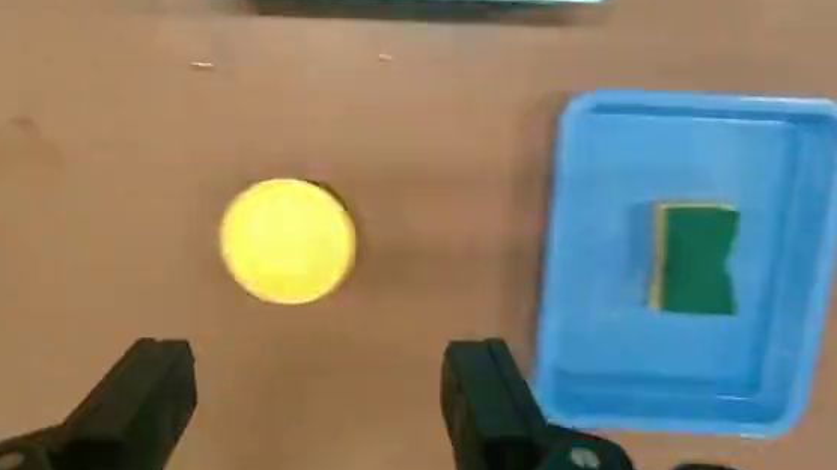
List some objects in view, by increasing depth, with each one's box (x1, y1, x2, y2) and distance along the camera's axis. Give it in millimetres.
1. green block: [649, 202, 739, 315], 541 mm
2. yellow round disc: [220, 179, 355, 304], 550 mm
3. blue plastic tray: [536, 92, 837, 435], 587 mm

